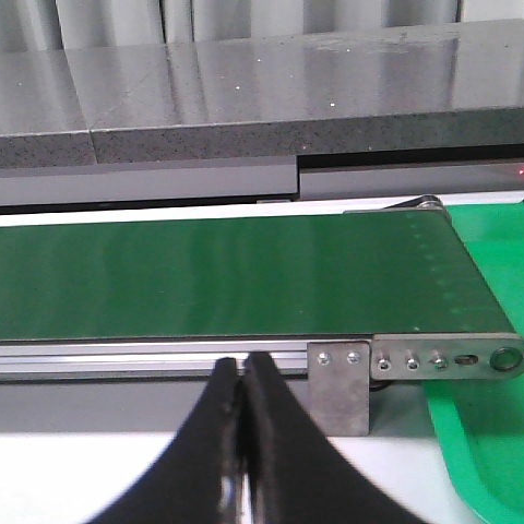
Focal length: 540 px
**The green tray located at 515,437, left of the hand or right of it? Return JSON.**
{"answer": "right"}

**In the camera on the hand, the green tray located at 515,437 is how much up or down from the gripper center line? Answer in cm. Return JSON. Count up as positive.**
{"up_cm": -13.6}

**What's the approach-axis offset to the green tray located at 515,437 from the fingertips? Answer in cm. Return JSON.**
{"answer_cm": 15.3}

